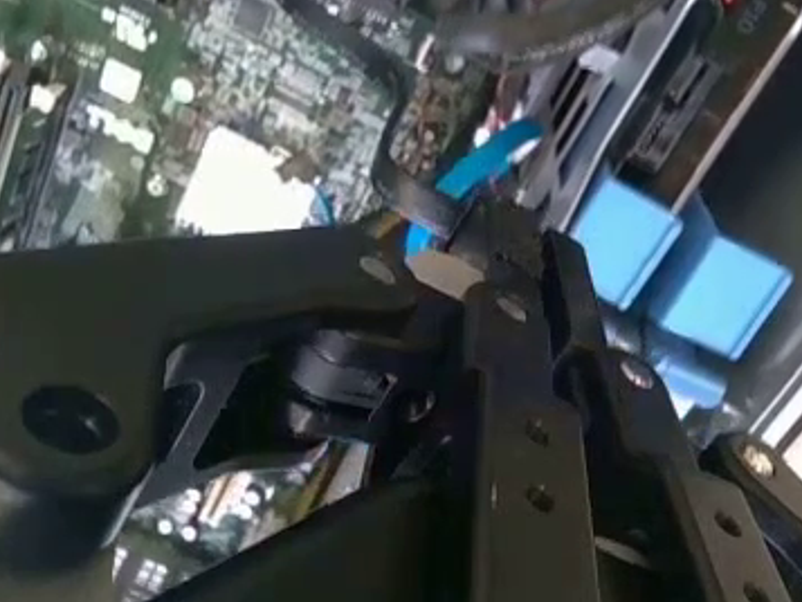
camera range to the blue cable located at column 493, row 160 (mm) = 241
